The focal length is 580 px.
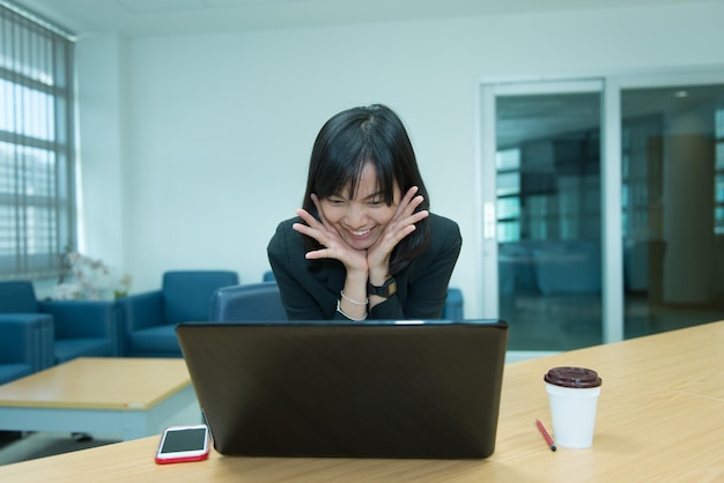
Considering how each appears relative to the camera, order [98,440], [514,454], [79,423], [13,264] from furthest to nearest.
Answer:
[13,264]
[98,440]
[79,423]
[514,454]

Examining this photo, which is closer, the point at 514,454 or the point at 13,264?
the point at 514,454

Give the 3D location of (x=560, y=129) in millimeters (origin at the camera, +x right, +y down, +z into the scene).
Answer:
(1519, -855, 4422)

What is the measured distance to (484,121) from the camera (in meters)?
4.43

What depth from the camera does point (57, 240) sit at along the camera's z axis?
14.9ft

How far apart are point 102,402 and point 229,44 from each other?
330 centimetres

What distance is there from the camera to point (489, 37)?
14.3 feet

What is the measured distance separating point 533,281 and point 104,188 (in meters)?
3.50

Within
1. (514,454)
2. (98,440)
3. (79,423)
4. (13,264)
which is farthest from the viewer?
(13,264)

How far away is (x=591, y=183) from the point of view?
14.4 feet

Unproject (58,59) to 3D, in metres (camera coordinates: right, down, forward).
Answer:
(-2.41, -1.44, 4.57)

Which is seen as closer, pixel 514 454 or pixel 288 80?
pixel 514 454

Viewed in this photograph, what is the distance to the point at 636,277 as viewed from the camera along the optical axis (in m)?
4.38

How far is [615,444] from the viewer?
2.85 feet

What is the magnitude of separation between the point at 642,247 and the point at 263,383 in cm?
427

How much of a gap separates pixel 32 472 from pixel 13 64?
13.7 feet

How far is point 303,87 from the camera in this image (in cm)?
459

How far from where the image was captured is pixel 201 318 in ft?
14.4

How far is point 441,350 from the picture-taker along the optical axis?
2.25ft

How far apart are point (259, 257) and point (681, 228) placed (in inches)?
128

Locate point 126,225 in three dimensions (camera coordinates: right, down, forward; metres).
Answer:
(-1.93, -0.13, 4.73)

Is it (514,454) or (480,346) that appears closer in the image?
(480,346)

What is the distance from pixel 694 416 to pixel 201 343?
2.75 ft
